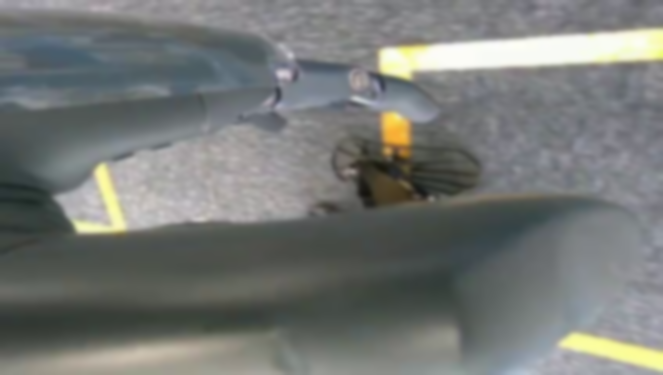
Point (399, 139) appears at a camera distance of 0.59 m.
